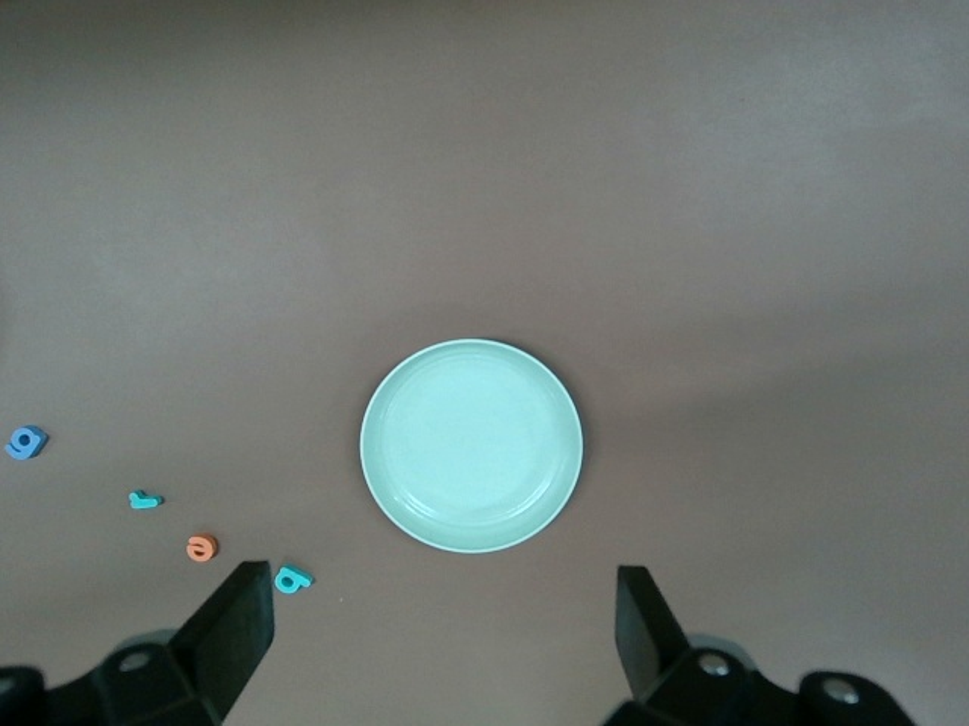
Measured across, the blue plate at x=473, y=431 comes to 198 mm.
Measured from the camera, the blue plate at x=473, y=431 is 541 mm away.
